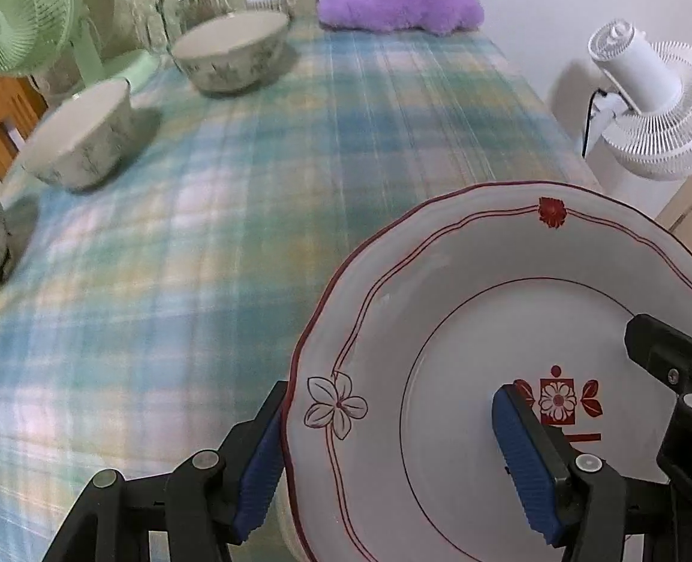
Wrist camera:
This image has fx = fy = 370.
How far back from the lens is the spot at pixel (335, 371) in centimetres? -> 10.7
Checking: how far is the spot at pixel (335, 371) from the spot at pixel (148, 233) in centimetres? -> 22.0
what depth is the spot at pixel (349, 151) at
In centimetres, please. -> 28.4
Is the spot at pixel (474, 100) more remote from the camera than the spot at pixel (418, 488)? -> yes
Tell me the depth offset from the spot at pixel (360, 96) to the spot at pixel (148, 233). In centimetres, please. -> -7.1
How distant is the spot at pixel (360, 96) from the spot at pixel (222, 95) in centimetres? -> 14.9
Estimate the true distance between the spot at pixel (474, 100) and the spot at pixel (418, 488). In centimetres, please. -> 34.6
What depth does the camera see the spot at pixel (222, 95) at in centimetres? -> 34.5
